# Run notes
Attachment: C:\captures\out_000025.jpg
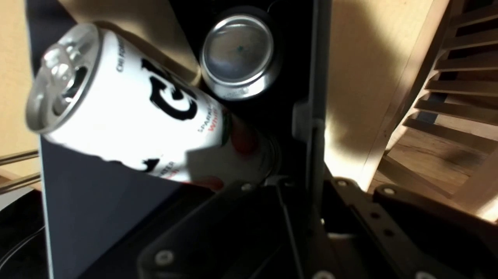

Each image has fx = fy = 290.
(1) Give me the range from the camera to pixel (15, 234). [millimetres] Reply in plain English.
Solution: The distance between the lens and pixel (15, 234) is 554 mm.
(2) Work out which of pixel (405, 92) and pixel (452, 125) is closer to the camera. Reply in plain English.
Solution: When pixel (405, 92) and pixel (452, 125) are compared by distance to the camera, the closer is pixel (405, 92).
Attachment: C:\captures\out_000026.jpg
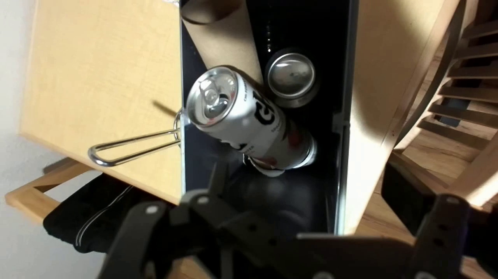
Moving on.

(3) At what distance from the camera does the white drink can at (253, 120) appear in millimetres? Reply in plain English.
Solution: From the viewpoint of this photo, the white drink can at (253, 120) is 247 mm away.
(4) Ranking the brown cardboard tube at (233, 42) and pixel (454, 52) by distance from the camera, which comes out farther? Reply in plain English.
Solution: Comparing how far the brown cardboard tube at (233, 42) and pixel (454, 52) are from the camera, the farther is pixel (454, 52).
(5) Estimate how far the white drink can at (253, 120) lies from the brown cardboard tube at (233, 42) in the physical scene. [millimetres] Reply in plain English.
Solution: The Euclidean distance from the brown cardboard tube at (233, 42) to the white drink can at (253, 120) measures 67 mm.
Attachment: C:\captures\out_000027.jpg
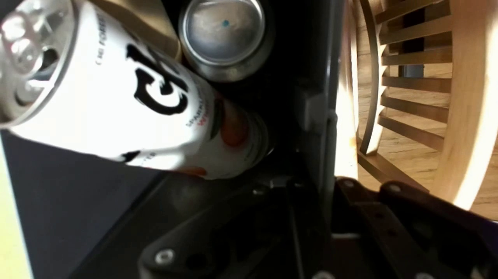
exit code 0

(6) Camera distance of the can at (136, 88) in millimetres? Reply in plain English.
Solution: From the lens, the can at (136, 88) is about 111 mm away.
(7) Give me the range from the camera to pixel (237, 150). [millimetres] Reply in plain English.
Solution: The depth at pixel (237, 150) is 191 mm.
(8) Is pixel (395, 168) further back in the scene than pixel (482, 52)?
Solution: Yes
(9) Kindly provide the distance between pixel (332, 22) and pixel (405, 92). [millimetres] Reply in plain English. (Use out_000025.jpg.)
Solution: The direct distance between pixel (332, 22) and pixel (405, 92) works out to 160 mm.
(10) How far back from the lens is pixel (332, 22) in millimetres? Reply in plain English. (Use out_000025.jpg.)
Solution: The distance between the lens and pixel (332, 22) is 449 mm.
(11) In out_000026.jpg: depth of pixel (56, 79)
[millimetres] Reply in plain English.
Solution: Measured from the camera, pixel (56, 79) is 721 mm away.
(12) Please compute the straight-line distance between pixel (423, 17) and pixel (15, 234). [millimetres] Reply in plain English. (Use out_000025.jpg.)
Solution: Pixel (15, 234) lies at a distance from pixel (423, 17) of about 816 mm.
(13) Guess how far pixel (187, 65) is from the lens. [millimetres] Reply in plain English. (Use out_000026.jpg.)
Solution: Looking through the camera, pixel (187, 65) is about 242 mm away.
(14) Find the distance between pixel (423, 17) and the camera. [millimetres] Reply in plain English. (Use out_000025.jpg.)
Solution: Pixel (423, 17) sits 430 mm from the camera.
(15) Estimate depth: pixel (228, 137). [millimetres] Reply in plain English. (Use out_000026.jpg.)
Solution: Along the camera's viewing axis, pixel (228, 137) is 247 mm out.
